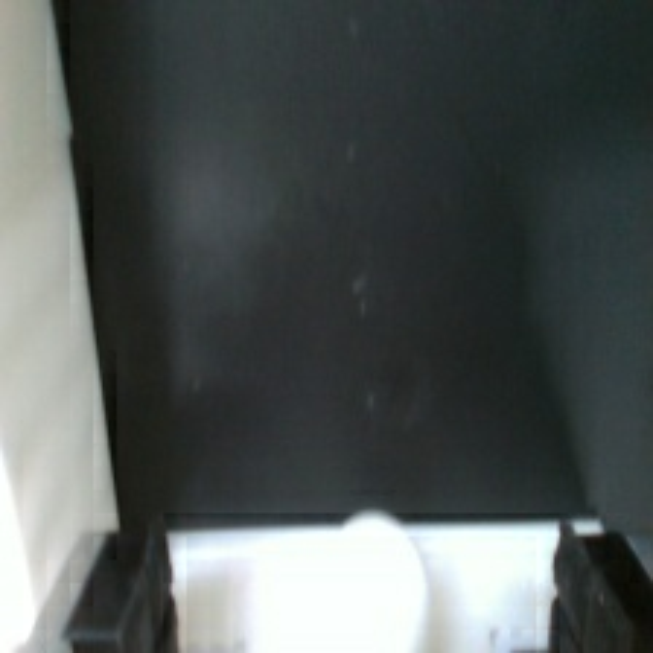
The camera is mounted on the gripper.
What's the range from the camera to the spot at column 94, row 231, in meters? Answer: About 0.087 meters
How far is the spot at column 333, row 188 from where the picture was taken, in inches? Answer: About 3.6 inches
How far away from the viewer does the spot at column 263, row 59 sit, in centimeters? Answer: About 8.6 centimeters
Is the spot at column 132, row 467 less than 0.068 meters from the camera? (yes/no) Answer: No
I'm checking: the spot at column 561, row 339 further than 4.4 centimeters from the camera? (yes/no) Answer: Yes
